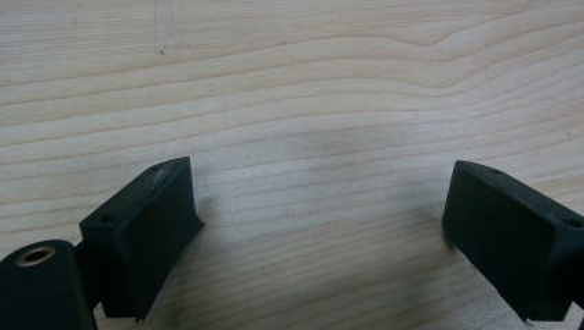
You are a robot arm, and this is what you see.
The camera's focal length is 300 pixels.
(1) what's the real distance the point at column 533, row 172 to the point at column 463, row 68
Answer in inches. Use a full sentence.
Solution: Measured in 3D, the distance from the point at column 533, row 172 to the point at column 463, row 68 is 2.1 inches.
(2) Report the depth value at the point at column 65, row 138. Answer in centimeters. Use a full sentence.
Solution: The camera is separated from the point at column 65, row 138 by 11.6 centimeters.
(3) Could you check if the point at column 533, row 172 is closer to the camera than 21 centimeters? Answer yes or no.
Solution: Yes.
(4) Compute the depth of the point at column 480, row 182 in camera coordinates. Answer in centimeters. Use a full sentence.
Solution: Relative to the camera, the point at column 480, row 182 sits at a depth of 7.5 centimeters.
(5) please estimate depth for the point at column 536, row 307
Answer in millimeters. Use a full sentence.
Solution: Seen from the camera, the point at column 536, row 307 lies at a depth of 63 millimeters.
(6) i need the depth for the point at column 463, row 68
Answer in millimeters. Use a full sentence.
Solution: The camera is separated from the point at column 463, row 68 by 132 millimeters.
